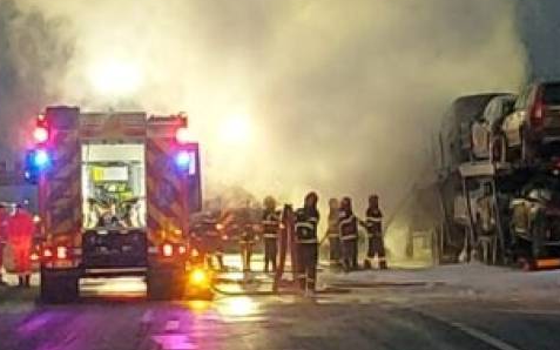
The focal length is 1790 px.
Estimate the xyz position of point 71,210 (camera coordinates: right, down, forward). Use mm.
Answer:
(-3594, 618, 31159)

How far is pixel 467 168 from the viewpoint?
4147 cm

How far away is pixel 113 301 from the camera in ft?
103

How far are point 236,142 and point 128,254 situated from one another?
1988 cm

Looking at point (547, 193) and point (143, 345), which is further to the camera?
point (547, 193)

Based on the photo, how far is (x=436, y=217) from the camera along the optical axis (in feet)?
154

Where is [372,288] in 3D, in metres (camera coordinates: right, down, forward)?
(1.73, 2.11, 33.38)

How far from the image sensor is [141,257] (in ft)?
102

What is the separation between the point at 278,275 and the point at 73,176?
572cm

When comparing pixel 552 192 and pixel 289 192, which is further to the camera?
pixel 289 192

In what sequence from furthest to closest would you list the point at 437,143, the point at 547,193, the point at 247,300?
the point at 437,143
the point at 547,193
the point at 247,300

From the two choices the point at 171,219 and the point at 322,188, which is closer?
the point at 171,219

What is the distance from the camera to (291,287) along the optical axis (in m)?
33.7

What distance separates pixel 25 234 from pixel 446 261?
38.3ft

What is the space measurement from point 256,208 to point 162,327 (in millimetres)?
26130

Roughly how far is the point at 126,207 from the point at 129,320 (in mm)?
6255

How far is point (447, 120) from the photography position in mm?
44805

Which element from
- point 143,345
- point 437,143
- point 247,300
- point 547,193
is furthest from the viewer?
point 437,143

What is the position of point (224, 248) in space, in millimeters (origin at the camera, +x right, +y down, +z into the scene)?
(-1473, 1964, 48134)

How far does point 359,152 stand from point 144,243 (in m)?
19.6

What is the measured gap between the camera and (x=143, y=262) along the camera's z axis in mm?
31032

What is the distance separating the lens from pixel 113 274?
31.3 meters

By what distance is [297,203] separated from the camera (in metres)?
50.0
